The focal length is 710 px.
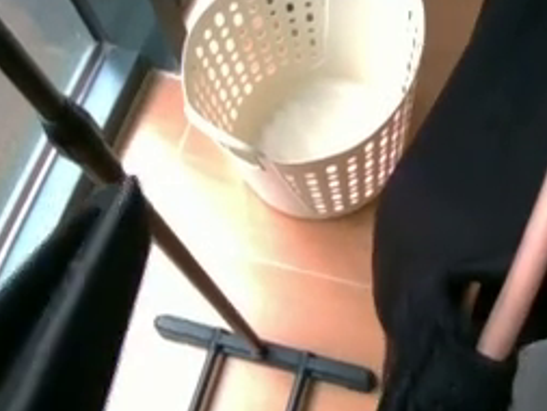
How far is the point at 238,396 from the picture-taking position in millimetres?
1238

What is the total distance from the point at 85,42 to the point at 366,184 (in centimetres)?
66.4

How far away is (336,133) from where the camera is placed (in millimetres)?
1398

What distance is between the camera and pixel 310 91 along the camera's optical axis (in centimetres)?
144.8

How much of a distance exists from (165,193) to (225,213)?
13.5 centimetres

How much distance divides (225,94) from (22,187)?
16.82 inches

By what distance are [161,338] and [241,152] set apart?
1.437 ft

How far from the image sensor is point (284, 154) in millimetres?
1399

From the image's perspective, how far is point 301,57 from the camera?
4.649 feet

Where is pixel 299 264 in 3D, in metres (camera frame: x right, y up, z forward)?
(0.051, -0.111, 1.325)

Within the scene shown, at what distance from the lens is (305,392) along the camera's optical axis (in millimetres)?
1220

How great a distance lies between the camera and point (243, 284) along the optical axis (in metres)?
1.33

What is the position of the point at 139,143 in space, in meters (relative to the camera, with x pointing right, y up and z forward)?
(-0.275, 0.129, 1.505)

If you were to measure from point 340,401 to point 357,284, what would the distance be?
21.6 centimetres

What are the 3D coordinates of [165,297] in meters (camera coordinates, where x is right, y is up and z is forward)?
(-0.200, -0.172, 1.343)

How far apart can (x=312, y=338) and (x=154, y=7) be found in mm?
687

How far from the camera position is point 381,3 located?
1238 millimetres

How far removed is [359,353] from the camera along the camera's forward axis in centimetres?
123.2
